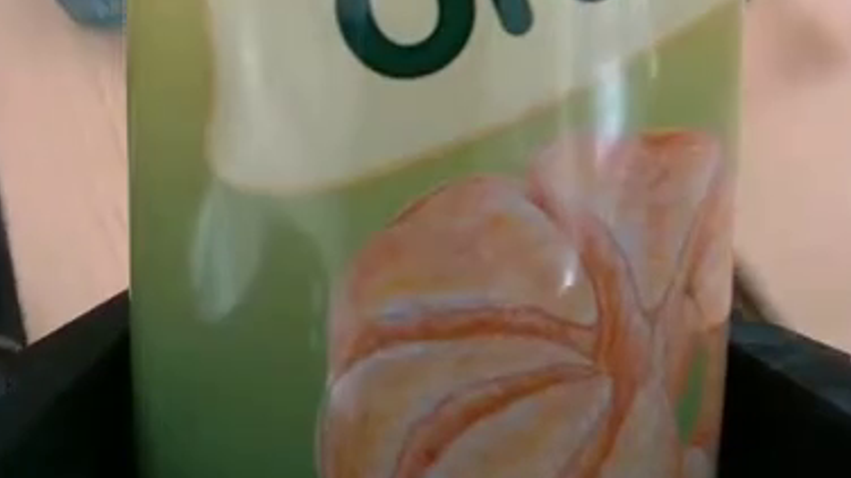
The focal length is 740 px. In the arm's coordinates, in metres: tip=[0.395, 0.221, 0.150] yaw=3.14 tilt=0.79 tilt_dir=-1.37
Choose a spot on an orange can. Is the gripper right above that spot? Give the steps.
Orange can: pixel (437, 168)
Going straight down, the gripper lands at: (409, 297)
Gap right in the image ≈ 0.008 m
Gap up in the image ≈ -0.002 m
Image right, in the arm's axes = (cos(yaw), sin(yaw)) = (cos(3.14), sin(3.14)) = (-1.000, 0.002)
Image up, in the arm's axes = (-sin(yaw), cos(yaw)) = (-0.002, -1.000)
Move = gap right × image right + gap up × image up = 0.008 × (-1.000, 0.002) + (-0.002) × (-0.002, -1.000) = (-0.008, 0.002) m
Goal = tip + move = (0.395, 0.221) + (-0.008, 0.002) = (0.387, 0.223) m
Length of the move = √((-0.008)² + 0.002²) = 0.008 m
Lined up (within 0.02 m)? 0.008 < 0.02, so yes
